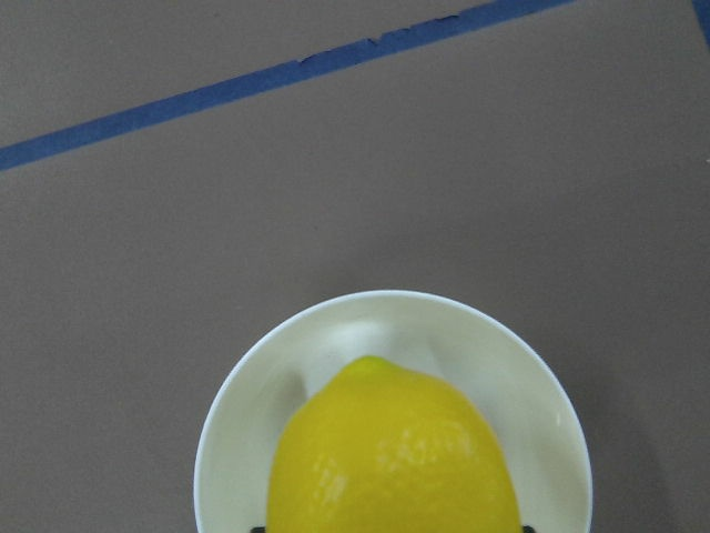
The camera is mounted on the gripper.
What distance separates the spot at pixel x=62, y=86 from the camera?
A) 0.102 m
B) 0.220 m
B)
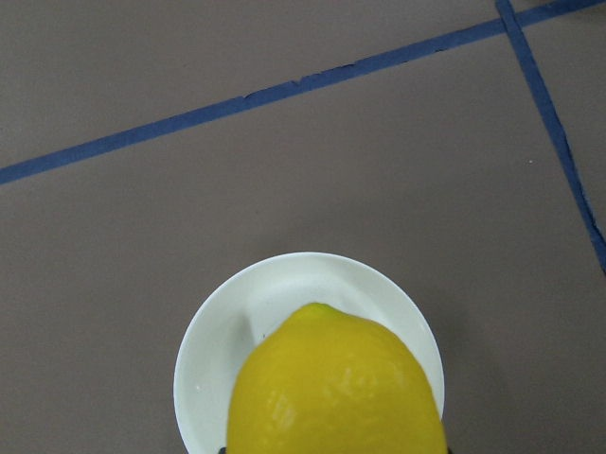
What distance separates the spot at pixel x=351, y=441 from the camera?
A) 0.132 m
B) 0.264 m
A)
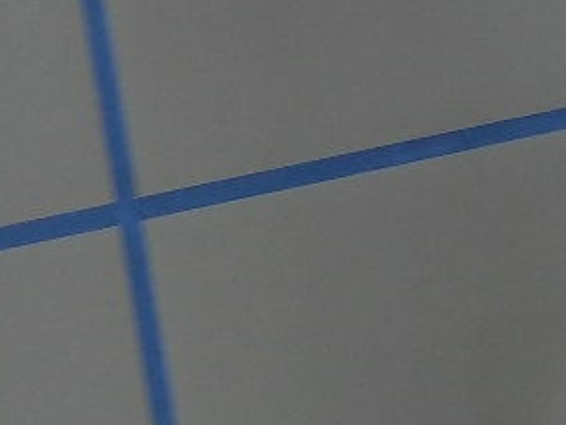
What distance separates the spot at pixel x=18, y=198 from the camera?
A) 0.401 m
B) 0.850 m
A)
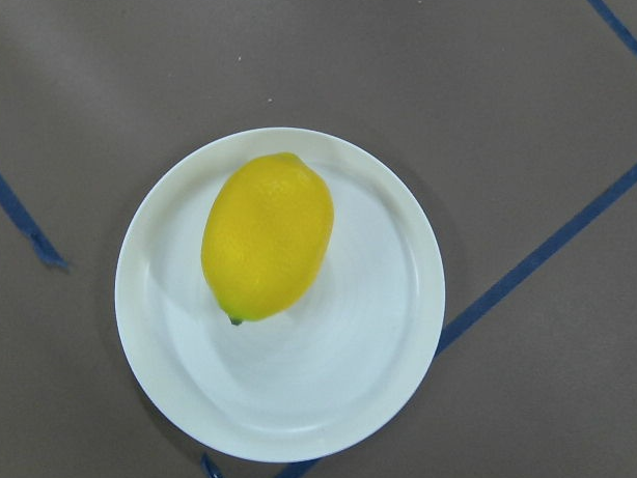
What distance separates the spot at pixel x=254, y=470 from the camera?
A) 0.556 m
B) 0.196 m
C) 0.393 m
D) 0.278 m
D)
